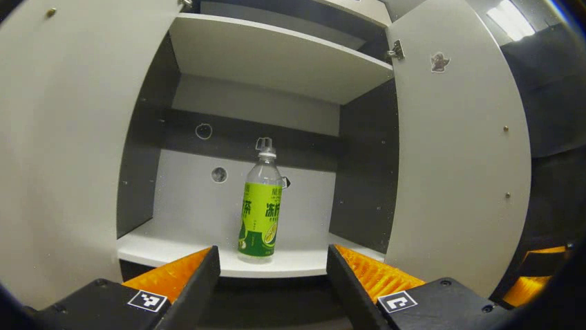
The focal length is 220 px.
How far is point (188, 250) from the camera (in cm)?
31.9
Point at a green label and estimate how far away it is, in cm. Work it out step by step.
Location: (261, 210)
Opposite edges: (242, 218), (277, 221)
Size in the image = √((277 - 242)² + (221 - 218)²) = 35 px
Physical size ≈ 5.2 cm
Depth = focal length · physical size / size in the image = 220 · 5.2 / 35 = 32.7 cm
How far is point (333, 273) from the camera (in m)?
0.128
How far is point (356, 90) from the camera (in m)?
0.535
